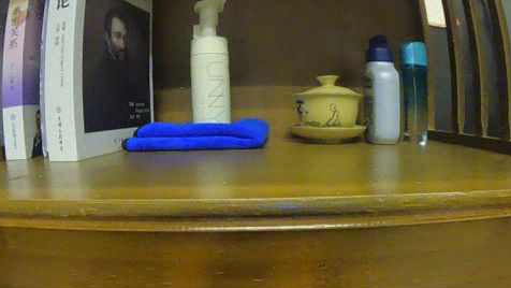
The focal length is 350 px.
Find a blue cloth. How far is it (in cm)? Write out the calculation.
Position in the image: (159, 135)
Opposite edges: (127, 138), (267, 132)
Span in the image = √((267 − 127)² + (138 − 132)²) = 140 px
Actual span ≈ 13.8 cm
Depth = focal length × actual span ÷ span in the image = 350 × 13.8 ÷ 140 = 34.5 cm
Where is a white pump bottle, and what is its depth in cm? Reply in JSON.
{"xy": [210, 106], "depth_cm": 37.2}
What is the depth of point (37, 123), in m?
0.331
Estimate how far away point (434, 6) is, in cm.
36.9
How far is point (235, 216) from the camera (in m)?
0.141
